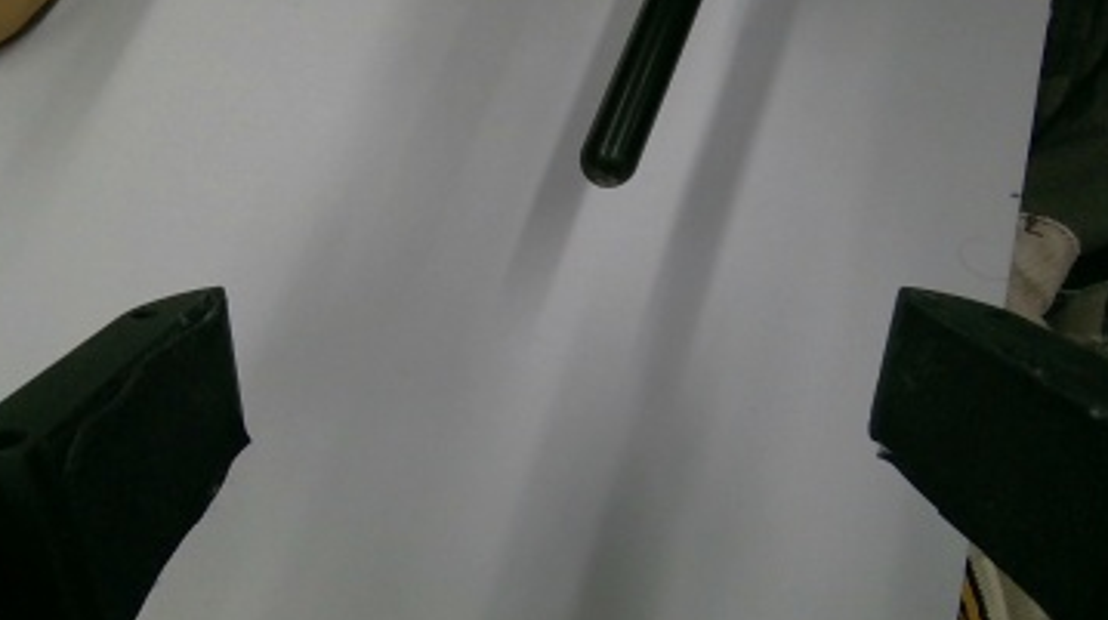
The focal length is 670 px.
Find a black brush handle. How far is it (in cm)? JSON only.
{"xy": [652, 53], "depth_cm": 13.7}
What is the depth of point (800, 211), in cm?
18.0
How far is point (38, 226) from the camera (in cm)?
20.0
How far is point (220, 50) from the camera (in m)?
0.213
